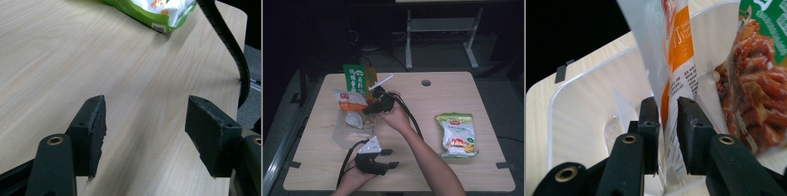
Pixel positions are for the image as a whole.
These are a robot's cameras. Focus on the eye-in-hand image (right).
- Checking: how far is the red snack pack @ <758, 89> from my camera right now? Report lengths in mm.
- 143 mm
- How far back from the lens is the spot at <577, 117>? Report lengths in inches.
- 8.5 in
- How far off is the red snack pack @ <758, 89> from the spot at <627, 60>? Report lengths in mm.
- 135 mm
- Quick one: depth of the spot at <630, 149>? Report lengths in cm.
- 6.4 cm
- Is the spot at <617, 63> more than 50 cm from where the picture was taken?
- nope
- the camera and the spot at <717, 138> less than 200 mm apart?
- yep
